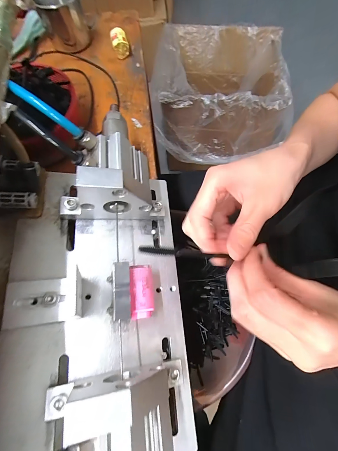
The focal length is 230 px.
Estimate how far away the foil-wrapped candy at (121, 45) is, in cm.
37.5
